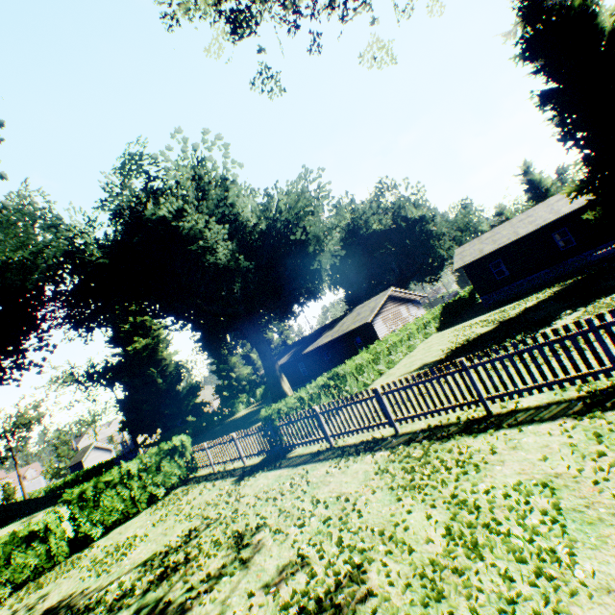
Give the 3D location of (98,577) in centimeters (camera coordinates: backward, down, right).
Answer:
(-846, 742, -575)

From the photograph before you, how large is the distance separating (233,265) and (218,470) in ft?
48.1

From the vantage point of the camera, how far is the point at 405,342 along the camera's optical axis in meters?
22.5

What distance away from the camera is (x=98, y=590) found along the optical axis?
7.65 meters

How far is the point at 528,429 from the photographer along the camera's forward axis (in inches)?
231

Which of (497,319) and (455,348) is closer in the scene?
(455,348)

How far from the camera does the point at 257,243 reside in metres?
28.1

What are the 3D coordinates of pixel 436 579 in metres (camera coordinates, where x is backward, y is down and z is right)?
(-3.64, 3.23, 1.53)

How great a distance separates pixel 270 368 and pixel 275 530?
85.9 feet

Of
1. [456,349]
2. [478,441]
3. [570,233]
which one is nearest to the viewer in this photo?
[478,441]

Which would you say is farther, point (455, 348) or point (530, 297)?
point (530, 297)

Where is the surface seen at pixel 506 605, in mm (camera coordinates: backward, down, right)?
(-3018, 2928, 1957)

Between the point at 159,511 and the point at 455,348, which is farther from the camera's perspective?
the point at 455,348

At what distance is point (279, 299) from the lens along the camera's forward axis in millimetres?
29172

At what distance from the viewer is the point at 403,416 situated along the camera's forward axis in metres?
8.59

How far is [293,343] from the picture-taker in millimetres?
45438

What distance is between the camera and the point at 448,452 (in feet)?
20.8

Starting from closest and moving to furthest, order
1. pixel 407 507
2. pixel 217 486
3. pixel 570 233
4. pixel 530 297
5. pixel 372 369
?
pixel 407 507
pixel 217 486
pixel 372 369
pixel 530 297
pixel 570 233

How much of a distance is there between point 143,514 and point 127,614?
26.5 ft

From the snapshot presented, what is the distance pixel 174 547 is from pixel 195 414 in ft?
132

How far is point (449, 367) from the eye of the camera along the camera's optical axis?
7715 millimetres

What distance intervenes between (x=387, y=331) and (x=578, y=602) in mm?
28158

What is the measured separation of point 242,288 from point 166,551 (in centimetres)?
1773
